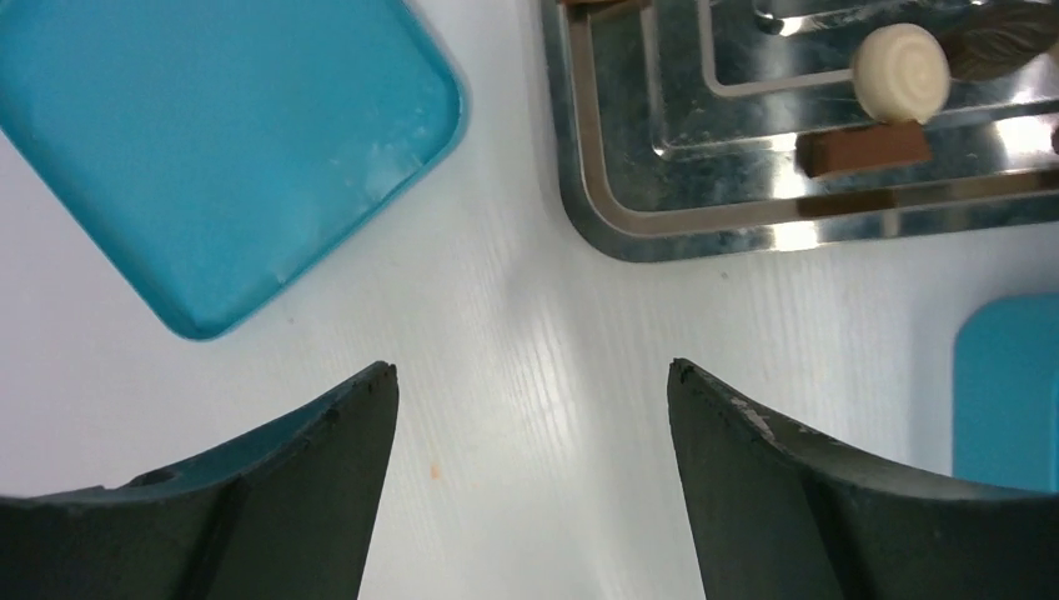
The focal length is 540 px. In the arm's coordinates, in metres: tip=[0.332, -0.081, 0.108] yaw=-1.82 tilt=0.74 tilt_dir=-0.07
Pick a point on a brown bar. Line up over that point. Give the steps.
Brown bar: pixel (866, 149)
Spot straight below the gripper: (567, 309)
Offset right in the picture ≈ 0.114 m
Offset up in the picture ≈ 0.066 m
Picture right, in the arm's axes = (cos(yaw), sin(yaw)) = (cos(-1.82), sin(-1.82)) = (-0.247, -0.969)
Picture up, in the arm's axes = (-sin(yaw), cos(yaw)) = (0.969, -0.247)
Move = offset right × picture right + offset up × picture up = 0.114 × (-0.247, -0.969) + 0.066 × (0.969, -0.247) = (0.036, -0.127) m
New position = tip + move = (0.332, -0.081) + (0.036, -0.127) = (0.368, -0.208) m
Length of the move = √(0.036² + (-0.127)²) = 0.132 m
Lined up before moving (within 0.02 m)? 0.132 ≥ 0.02, so no
